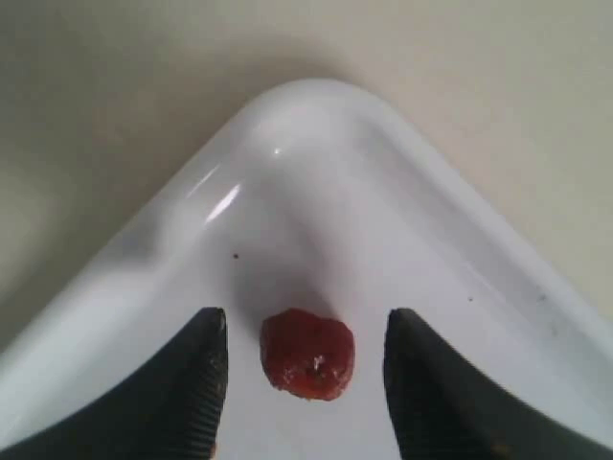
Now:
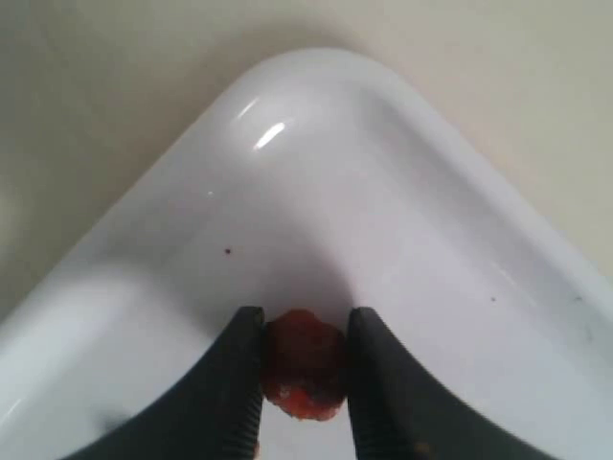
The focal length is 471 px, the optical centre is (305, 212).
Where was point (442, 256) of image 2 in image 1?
[425, 261]
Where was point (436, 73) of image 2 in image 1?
[419, 101]
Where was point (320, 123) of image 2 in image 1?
[318, 143]
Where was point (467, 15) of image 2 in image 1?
[446, 53]
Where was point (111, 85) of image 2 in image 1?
[134, 108]
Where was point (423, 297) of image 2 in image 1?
[408, 297]
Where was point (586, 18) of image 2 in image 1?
[548, 56]
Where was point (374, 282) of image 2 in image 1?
[365, 284]
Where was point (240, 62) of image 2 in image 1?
[249, 90]
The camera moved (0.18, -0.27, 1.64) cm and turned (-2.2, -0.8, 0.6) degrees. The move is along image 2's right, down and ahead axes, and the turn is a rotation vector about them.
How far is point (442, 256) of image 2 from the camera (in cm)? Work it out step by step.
In image 1: (425, 261)
Lens distortion: small
With the camera's turn undone = (425, 261) rotated by (2.2, 0.8, -0.6) degrees = (432, 242)
Shift in y = 242 − 256 = -14 px
Pixels from centre = 242 − 212 = 30 px
Depth = (focal length × move down − pixels from centre × move ahead) ÷ shift = (471 × (-0.27) − 30 × 1.64) ÷ (-14) = (-127.17 − 49.2) ÷ (-14) = -176.37 ÷ (-14) = 12.6 cm
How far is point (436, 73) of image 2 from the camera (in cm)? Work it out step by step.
In image 1: (419, 101)
Lens distortion: small
With the camera's turn undone = (419, 101) rotated by (2.2, 0.8, -0.6) degrees = (426, 80)
Shift in x = 426 − 436 = -10 px
Pixels from centre = 426 − 305 = 121 px
Depth = (focal length × move right − pixels from centre × move ahead) ÷ shift = (471 × 0.18 − 121 × 1.64) ÷ (-10) = (84.78 − 198.44) ÷ (-10) = -113.66 ÷ (-10) = 11.4 cm
